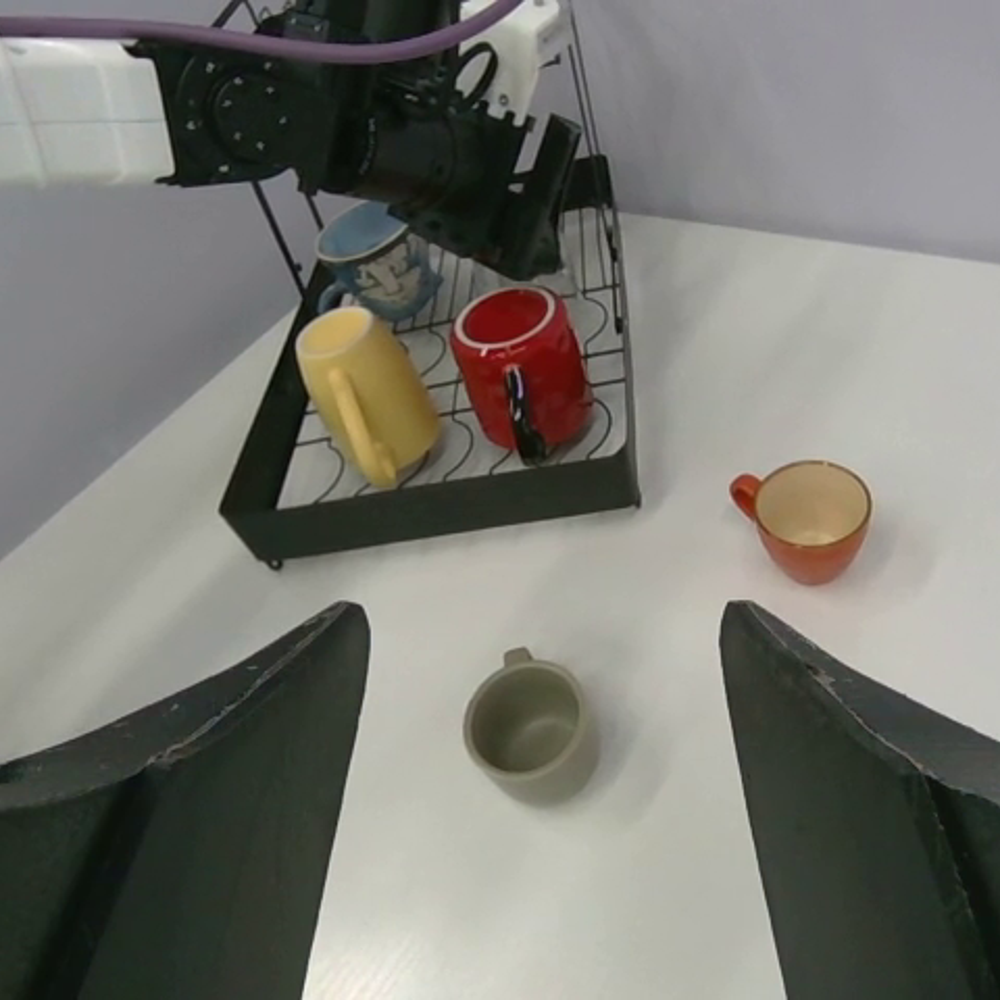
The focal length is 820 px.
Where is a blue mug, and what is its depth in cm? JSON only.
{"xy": [380, 261], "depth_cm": 67.4}
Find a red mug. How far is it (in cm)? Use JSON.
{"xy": [513, 338], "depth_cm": 53.6}
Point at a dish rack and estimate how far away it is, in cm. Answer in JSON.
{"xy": [278, 490], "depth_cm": 63.1}
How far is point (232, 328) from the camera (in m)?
0.87
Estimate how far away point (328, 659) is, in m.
0.12
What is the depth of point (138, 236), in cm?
76.7
